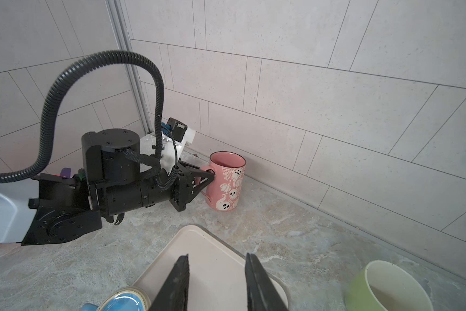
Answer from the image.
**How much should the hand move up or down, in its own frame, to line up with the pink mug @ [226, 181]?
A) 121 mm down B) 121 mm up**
A)

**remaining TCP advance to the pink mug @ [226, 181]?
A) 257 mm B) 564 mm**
A)

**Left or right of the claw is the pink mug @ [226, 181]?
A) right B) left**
A)

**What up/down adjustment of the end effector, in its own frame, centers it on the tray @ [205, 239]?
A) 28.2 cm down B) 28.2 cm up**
A)

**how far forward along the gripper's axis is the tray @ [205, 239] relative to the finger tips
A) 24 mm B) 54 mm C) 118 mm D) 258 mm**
D)

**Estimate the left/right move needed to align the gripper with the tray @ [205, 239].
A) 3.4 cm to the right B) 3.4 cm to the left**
B)

